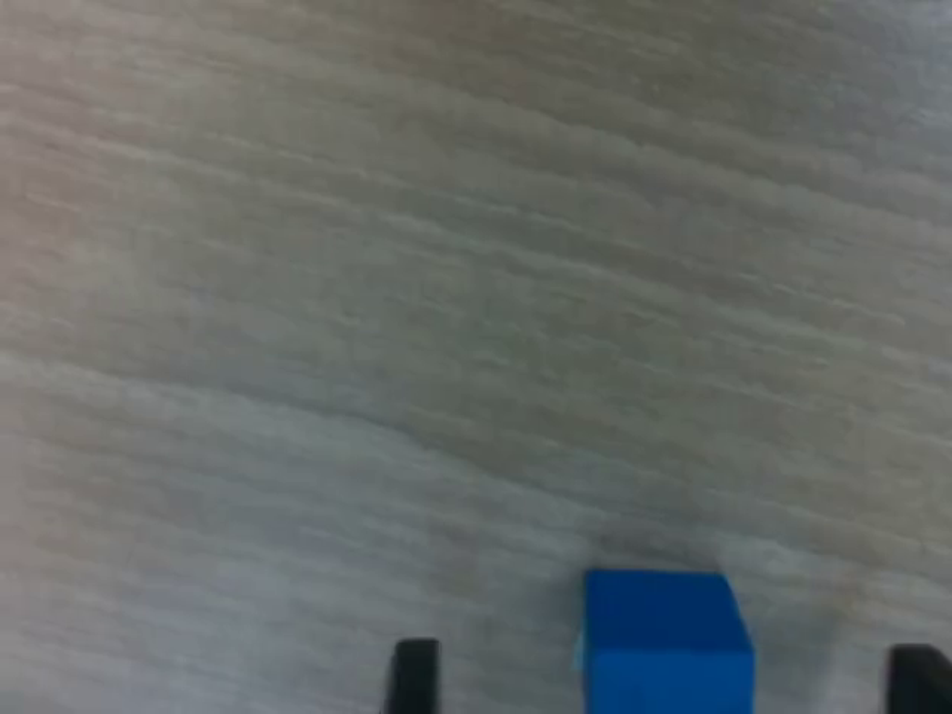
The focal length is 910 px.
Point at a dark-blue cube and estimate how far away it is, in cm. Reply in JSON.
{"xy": [670, 650], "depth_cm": 14.2}
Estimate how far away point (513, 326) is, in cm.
15.5
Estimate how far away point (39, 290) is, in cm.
16.1
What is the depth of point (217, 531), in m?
0.171
